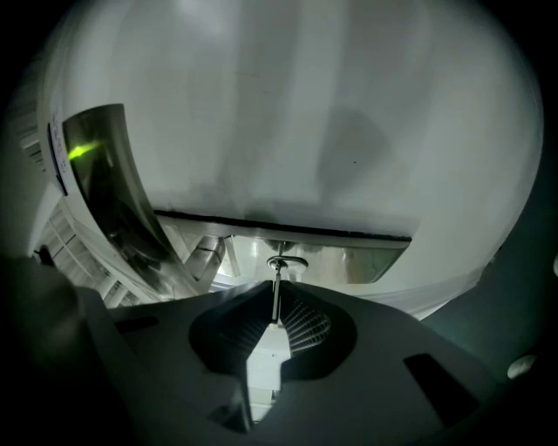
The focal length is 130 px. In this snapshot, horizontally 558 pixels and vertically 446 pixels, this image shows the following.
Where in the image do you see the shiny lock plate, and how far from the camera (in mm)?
(367,260), 113 mm

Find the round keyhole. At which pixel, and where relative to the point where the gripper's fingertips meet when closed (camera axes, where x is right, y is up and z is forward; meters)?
(287, 260), offset (0.014, 0.016, 0.009)

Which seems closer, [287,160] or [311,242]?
[287,160]

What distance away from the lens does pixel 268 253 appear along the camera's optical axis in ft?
0.375

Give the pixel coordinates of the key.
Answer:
(275, 305)

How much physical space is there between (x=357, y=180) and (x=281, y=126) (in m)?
0.061

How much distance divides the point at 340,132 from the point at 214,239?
0.123 meters

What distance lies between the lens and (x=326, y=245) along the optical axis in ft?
0.346

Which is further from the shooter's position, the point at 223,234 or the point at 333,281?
the point at 333,281

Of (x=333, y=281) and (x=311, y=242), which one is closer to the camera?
(x=311, y=242)

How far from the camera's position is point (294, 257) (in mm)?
115

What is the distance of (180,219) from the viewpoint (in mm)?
111

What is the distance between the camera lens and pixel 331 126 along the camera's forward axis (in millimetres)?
64

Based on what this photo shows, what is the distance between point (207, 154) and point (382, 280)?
250 millimetres

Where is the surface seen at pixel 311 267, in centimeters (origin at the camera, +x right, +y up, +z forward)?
(3.2, -4.7, 12.4)

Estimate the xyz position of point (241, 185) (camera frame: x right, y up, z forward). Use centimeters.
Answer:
(-2.8, 2.5, 9.1)

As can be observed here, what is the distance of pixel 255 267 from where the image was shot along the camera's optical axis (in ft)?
0.418

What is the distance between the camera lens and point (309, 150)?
0.241 ft

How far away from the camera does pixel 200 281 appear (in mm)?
106

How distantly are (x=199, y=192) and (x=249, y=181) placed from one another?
0.149 ft
